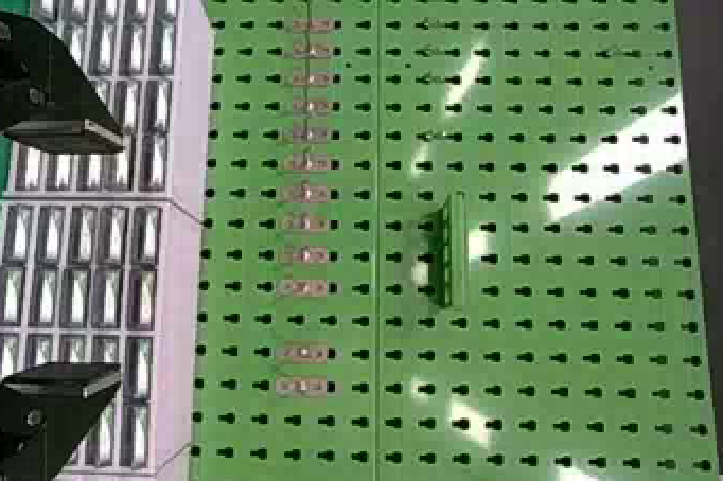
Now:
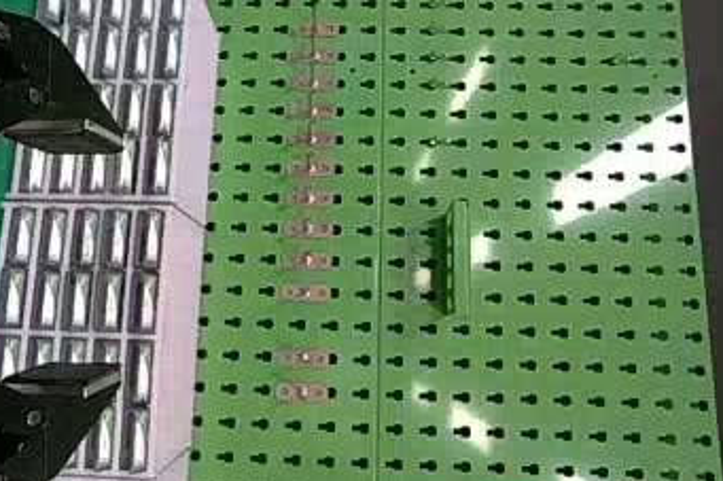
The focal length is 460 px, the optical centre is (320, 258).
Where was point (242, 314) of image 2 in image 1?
[241, 310]
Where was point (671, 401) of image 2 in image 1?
[667, 391]
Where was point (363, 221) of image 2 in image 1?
[360, 216]
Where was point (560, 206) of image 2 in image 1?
[556, 198]
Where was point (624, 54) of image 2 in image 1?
[618, 46]
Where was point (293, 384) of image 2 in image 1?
[292, 379]
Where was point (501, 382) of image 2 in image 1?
[499, 374]
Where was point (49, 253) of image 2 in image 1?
[47, 251]
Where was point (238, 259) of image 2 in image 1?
[236, 255]
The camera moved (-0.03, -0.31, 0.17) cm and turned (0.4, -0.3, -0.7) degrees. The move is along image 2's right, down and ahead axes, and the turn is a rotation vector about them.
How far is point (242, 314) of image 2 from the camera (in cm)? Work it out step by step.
Same point in image 1: (241, 310)
Lens distortion: small
With the camera's turn undone = (241, 310) rotated by (-0.4, 0.3, 0.7) degrees = (243, 312)
Parallax in y = 312 - 314 = -2 px, too small to triangulate
Estimated depth ≈ 71.0 cm
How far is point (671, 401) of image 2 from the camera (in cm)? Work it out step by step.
Same point in image 1: (667, 391)
Lens distortion: small
With the camera's turn undone = (667, 391) rotated by (-0.4, 0.3, 0.7) degrees = (670, 399)
Parallax in y = 399 - 401 = -2 px, too small to triangulate
Estimated depth ≈ 67.3 cm
